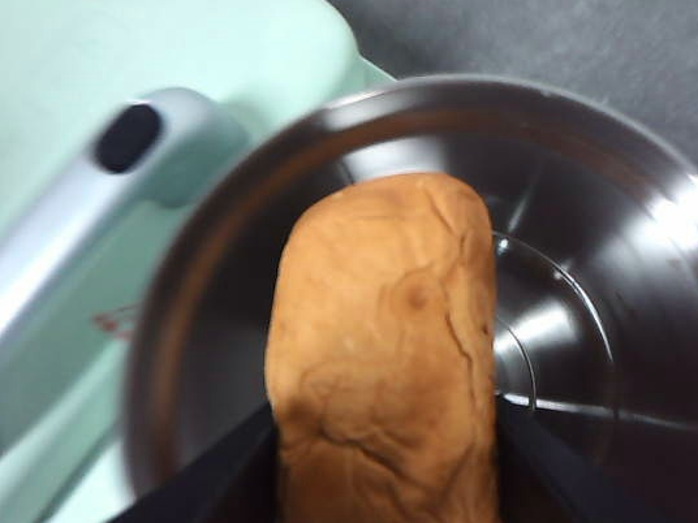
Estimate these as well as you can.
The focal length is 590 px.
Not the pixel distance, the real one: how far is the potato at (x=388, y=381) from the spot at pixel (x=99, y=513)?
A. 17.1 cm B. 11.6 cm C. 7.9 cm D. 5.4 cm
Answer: A
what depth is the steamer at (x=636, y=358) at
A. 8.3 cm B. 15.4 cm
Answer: B
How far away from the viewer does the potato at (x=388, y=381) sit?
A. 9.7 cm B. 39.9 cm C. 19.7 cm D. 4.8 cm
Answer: A
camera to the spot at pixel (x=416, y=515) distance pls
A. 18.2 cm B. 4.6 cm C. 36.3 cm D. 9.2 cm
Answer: D
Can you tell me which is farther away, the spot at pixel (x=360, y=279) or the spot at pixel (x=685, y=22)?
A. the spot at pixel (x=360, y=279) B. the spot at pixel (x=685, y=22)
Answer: B
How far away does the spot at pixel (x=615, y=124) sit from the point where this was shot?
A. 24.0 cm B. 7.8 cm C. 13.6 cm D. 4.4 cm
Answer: C
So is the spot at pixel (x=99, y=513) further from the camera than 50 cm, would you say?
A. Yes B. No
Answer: B
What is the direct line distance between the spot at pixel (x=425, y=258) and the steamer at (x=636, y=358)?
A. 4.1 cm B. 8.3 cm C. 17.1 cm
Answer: B
